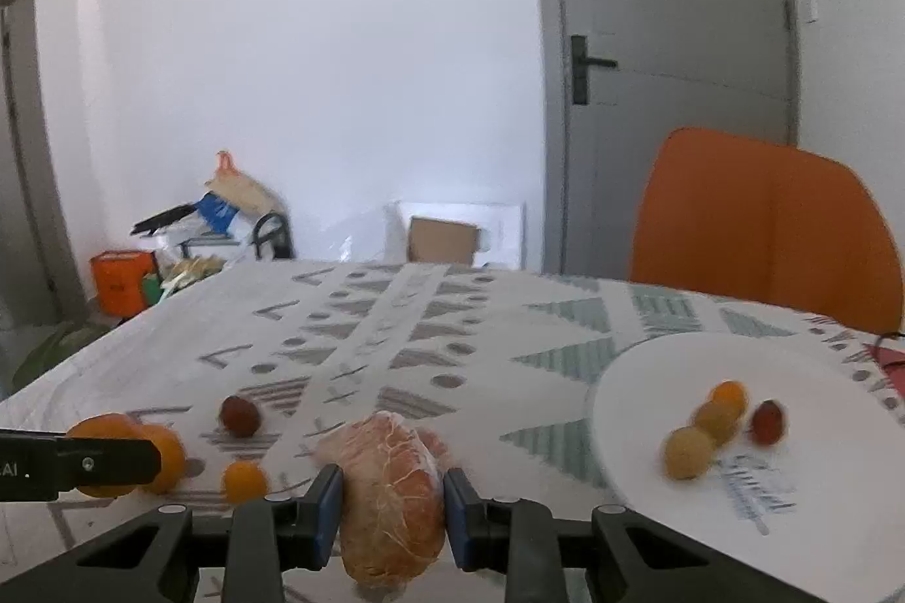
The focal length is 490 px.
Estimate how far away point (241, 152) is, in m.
1.84
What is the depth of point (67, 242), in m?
2.23
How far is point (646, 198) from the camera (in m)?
0.57
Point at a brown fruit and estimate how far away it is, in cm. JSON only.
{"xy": [242, 419], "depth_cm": 27.0}
